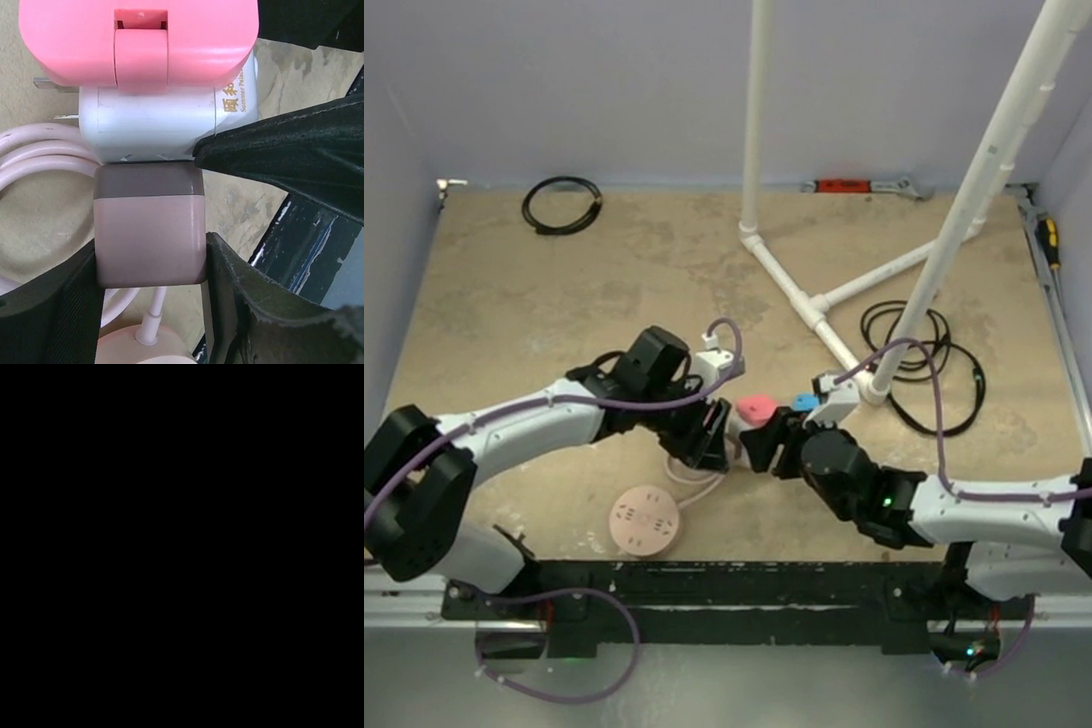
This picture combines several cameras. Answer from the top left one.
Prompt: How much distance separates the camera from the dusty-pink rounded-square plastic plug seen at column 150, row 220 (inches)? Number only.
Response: 4.6

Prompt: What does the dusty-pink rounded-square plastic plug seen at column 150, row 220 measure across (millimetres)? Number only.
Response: 40

